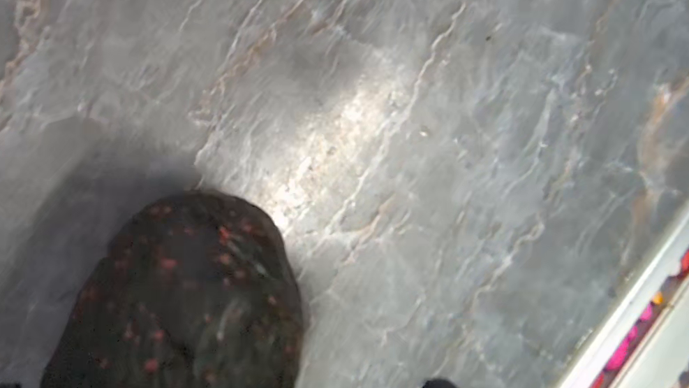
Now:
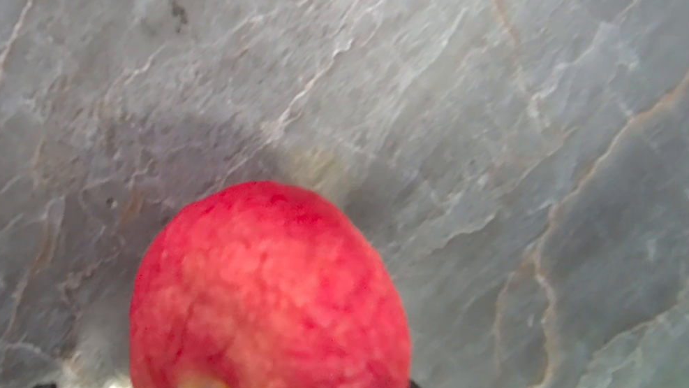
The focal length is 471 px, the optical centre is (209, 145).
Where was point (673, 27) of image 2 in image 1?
out of view
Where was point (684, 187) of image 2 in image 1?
out of view
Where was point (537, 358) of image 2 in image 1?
out of view
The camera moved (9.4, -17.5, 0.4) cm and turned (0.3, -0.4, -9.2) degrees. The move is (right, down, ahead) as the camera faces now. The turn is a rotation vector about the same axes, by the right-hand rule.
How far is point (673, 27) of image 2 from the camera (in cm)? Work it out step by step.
Match in image 1: out of view, so can't triangulate
Depth ~ 13.7 cm
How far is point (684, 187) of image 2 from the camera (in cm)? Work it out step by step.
Match in image 1: out of view, so can't triangulate
Depth ~ 14.4 cm
